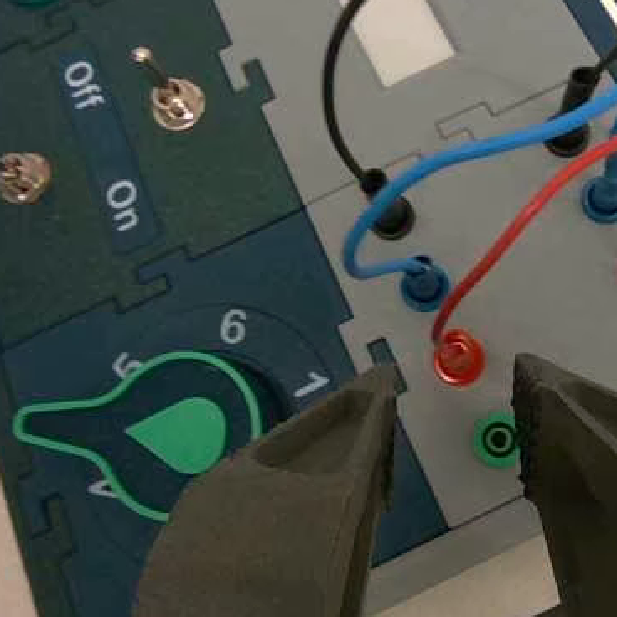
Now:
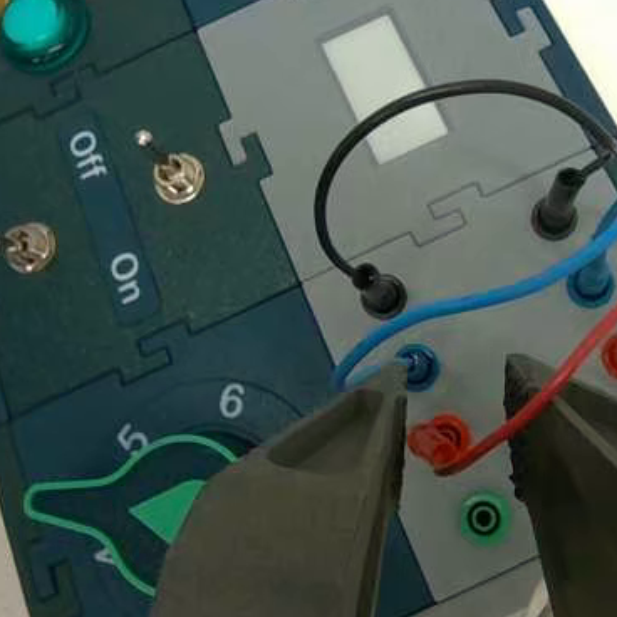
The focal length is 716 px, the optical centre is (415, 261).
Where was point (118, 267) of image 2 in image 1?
[114, 195]
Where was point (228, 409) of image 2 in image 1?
[229, 335]
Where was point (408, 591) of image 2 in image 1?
[420, 517]
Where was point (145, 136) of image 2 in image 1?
[143, 54]
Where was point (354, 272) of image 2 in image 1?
[364, 176]
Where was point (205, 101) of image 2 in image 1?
[204, 28]
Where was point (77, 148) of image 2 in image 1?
[73, 78]
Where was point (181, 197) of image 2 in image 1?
[180, 123]
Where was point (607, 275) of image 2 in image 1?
out of view
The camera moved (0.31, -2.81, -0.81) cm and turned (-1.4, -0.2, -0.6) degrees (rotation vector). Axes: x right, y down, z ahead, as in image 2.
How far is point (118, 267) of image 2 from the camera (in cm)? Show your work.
Same point in image 1: (114, 195)
Lens distortion: small
Without the rotation = (114, 195) rotated by (1.4, 0.2, 0.6) degrees = (117, 174)
Shift in y = 174 - 267 = -93 px
Pixels from centre = 174 - 261 = -87 px
Depth = (focal length · move down - pixels from centre · move ahead) / shift = (716 · (-2.81) - (-87) · (-0.81)) / (-93) = (-2011.96 - 70.47) / (-93) = -2082.43 / (-93) = 22.4 cm
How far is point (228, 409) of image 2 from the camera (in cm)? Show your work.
Same point in image 1: (229, 335)
Lens distortion: small
Without the rotation = (229, 335) rotated by (1.4, 0.2, 0.6) degrees = (231, 315)
Shift in y = 315 - 409 = -94 px
Pixels from centre = 315 - 261 = 54 px
Depth = (focal length · move down - pixels from centre · move ahead) / shift = (716 · (-2.81) - 54 · (-0.81)) / (-94) = (-2011.96 - (-43.74)) / (-94) = -1968.22 / (-94) = 20.9 cm
